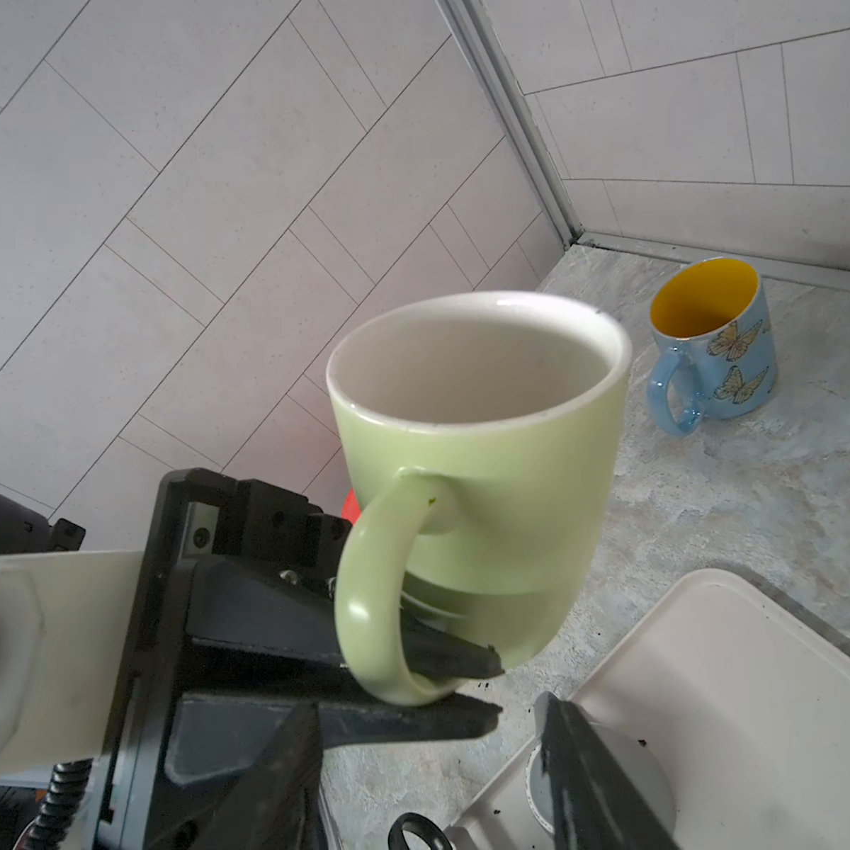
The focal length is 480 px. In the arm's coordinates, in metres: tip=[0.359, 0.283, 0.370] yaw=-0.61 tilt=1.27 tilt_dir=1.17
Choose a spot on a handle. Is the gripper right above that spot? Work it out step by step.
Handle: at (414, 506)
Where the gripper would land: below the image
Gap right in the image ≈ 0.012 m
Gap up in the image ≈ 0.033 m
Image right, in the arm's axes = (cos(yaw), sin(yaw)) = (cos(-0.61), sin(-0.61)) = (0.820, -0.573)
Image up, in the arm's axes = (-sin(yaw), cos(yaw)) = (0.573, 0.820)
Move = gap right × image right + gap up × image up = 0.012 × (0.820, -0.573) + 0.033 × (0.573, 0.820) = (0.029, 0.020) m
New position = tip + move = (0.359, 0.283) + (0.029, 0.020) = (0.388, 0.303) m
Distance to move = √(0.029² + 0.020²) = 0.035 m
Lined up (within 0.02 m)? 0.035 ≥ 0.02, so no
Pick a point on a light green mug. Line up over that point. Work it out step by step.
Light green mug: at (476, 556)
Where the gripper would land: below the image
Gap right in the image ≈ 0.011 m
Gap up in the image ≈ 0.035 m
Image right, in the arm's axes = (cos(yaw), sin(yaw)) = (cos(-0.61), sin(-0.61)) = (0.820, -0.573)
Image up, in the arm's axes = (-sin(yaw), cos(yaw)) = (0.573, 0.820)
Move = gap right × image right + gap up × image up = 0.011 × (0.820, -0.573) + 0.035 × (0.573, 0.820) = (0.029, 0.022) m
New position = tip + move = (0.359, 0.283) + (0.029, 0.022) = (0.388, 0.305) m
Distance to move = √(0.029² + 0.022²) = 0.036 m
Lined up to begin with (within 0.02 m)? 0.036 ≥ 0.02, so no
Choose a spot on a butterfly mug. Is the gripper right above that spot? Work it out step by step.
Butterfly mug: at (698, 349)
Where the gripper would land: below the image
Gap right in the image ≈ 0.113 m
Gap up in the image ≈ 0.294 m
Image right, in the arm's axes = (cos(yaw), sin(yaw)) = (cos(-0.61), sin(-0.61)) = (0.820, -0.573)
Image up, in the arm's axes = (-sin(yaw), cos(yaw)) = (0.573, 0.820)
Move = gap right × image right + gap up × image up = 0.113 × (0.820, -0.573) + 0.294 × (0.573, 0.820) = (0.261, 0.176) m
New position = tip + move = (0.359, 0.283) + (0.261, 0.176) = (0.620, 0.459) m
Distance to move = √(0.261² + 0.176²) = 0.315 m
Lined up (within 0.02 m)? 0.315 ≥ 0.02, so no
